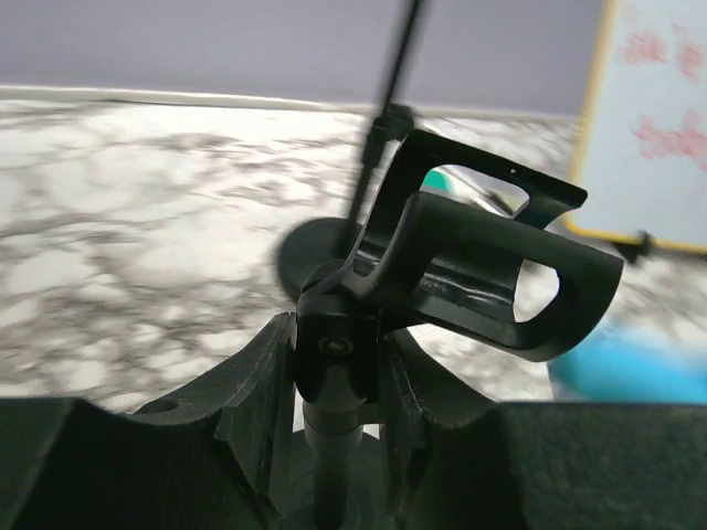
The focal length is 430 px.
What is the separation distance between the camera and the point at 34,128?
1.402 feet

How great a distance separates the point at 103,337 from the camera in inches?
11.67

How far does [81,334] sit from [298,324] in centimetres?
25.2

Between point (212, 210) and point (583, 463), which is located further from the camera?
point (212, 210)

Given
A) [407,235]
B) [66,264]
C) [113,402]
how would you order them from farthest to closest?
[66,264] > [113,402] > [407,235]

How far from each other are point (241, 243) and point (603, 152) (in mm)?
397

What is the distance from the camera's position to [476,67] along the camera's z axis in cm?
66.0

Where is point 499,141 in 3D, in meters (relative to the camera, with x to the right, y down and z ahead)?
(0.213, -0.192, 0.644)

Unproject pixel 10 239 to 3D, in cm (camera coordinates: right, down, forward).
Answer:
(-26.9, -2.4, 33.3)

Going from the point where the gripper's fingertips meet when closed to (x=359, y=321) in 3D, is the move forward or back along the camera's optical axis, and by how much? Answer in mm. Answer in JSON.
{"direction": "back", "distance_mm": 40}

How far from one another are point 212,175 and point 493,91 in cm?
49.5

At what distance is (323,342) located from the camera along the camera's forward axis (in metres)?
0.113

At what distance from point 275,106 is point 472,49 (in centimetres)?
30.5

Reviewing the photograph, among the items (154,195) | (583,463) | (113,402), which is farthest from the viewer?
(154,195)

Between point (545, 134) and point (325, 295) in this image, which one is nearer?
point (325, 295)

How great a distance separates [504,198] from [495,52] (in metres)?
0.299

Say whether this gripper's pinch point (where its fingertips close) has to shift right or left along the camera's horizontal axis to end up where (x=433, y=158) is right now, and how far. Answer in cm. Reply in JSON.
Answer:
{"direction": "right", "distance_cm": 2.4}

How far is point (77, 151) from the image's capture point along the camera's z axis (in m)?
0.419

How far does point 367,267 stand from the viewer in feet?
0.365

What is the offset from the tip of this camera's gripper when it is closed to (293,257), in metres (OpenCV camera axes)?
(-0.047, -0.029, 0.216)

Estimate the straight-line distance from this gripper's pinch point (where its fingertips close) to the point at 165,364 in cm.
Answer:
19.6

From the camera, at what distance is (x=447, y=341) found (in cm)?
36.3

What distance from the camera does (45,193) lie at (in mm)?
372

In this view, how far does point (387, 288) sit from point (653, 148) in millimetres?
526

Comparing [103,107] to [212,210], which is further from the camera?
[103,107]

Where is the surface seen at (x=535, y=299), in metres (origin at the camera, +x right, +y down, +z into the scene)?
(0.175, 0.029, 0.424)

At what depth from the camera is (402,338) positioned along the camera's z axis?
112 millimetres
